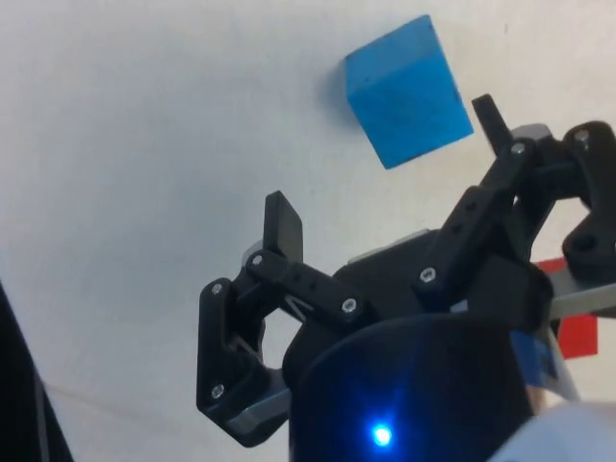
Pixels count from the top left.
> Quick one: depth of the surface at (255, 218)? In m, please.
Roughly 0.403 m
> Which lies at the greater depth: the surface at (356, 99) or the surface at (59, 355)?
The surface at (59, 355)
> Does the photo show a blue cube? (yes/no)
Yes
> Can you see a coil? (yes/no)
No
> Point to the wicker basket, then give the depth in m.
The camera can't see the wicker basket from here.
